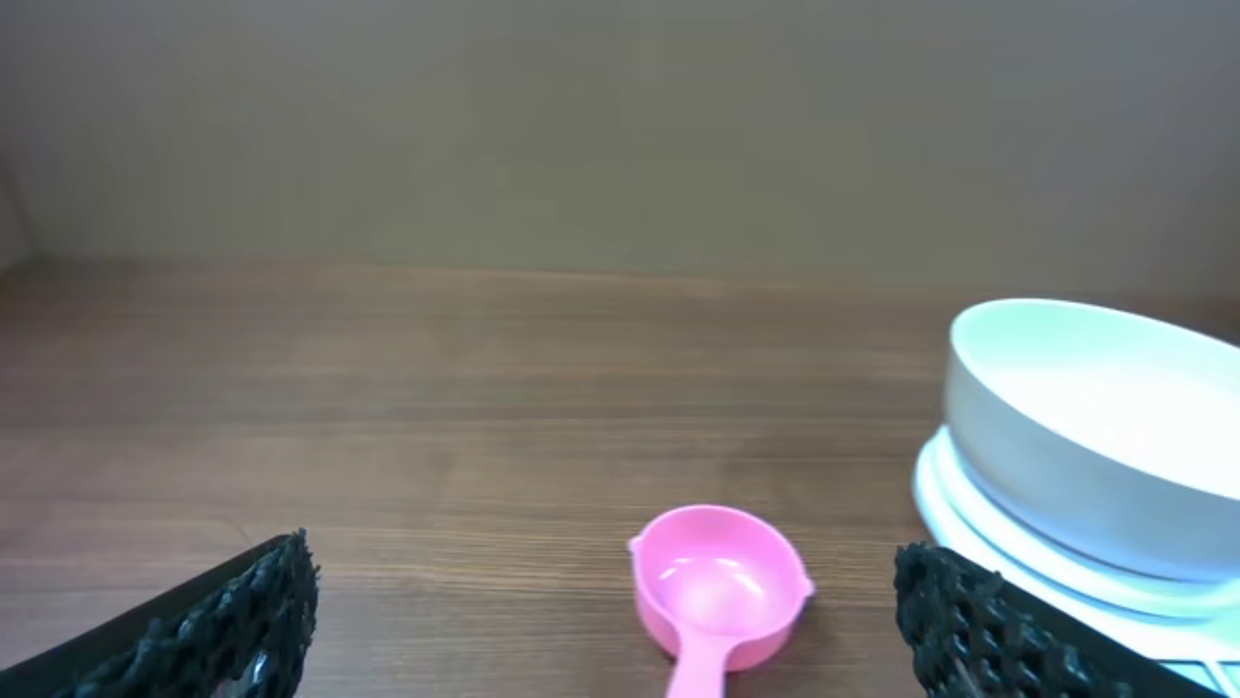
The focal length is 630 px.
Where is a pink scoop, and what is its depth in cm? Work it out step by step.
Position in the image: (725, 588)
Opposite edges: (642, 621), (803, 566)
Size in pixels = √((803 - 642)² + (621 - 566)²) = 170 px
Actual size ≈ 7.4 cm
Depth = focal length · actual size / size in pixels = 630 · 7.4 / 170 = 27.4 cm
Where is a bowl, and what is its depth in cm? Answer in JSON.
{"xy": [1091, 404], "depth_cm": 35.2}
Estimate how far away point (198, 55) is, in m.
0.512
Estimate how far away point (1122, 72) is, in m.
0.536
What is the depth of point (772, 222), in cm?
59.9
